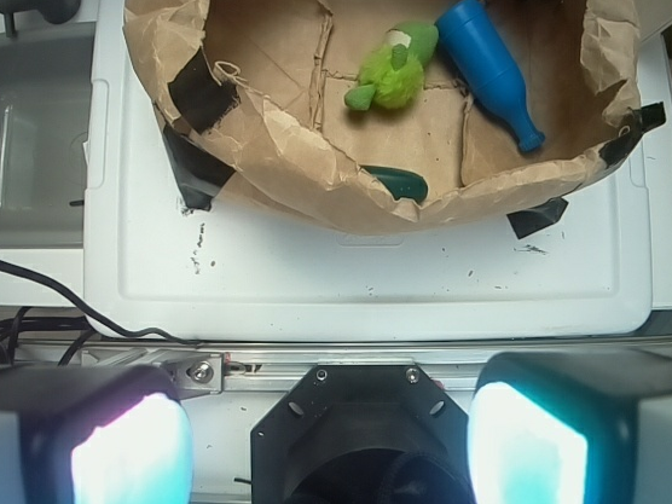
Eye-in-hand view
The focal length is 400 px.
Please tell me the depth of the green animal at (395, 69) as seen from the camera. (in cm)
approximately 25.6 centimetres
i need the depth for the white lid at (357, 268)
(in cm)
approximately 28.0 centimetres
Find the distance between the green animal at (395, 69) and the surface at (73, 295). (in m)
approximately 0.276 metres
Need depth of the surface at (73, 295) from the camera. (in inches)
approximately 10.8 inches
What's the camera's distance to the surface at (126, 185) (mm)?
approximately 282 millimetres
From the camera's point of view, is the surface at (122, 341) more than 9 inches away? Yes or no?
yes
